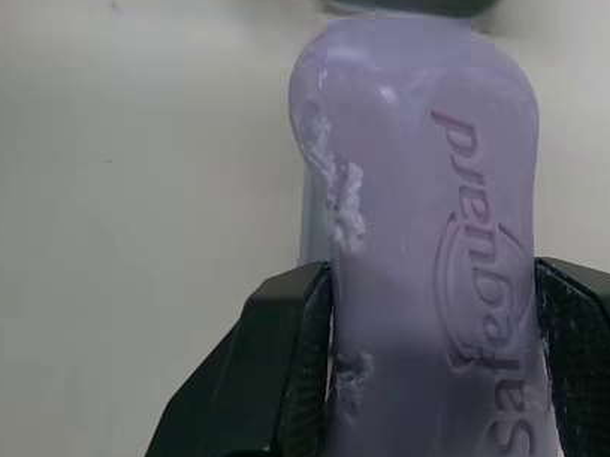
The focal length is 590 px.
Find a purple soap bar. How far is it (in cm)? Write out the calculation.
Pixel: (413, 115)
Opposite edges: (335, 295), (533, 283)
Size in the image = sqrt((533 - 335)^2 + (295 - 283)^2) = 198 px
Actual size ≈ 3.1 cm
Depth = focal length * actual size / size in the image = 590 * 3.1 / 198 = 9.2 cm
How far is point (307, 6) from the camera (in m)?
0.196
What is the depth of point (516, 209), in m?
0.095
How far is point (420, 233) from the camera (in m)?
0.089
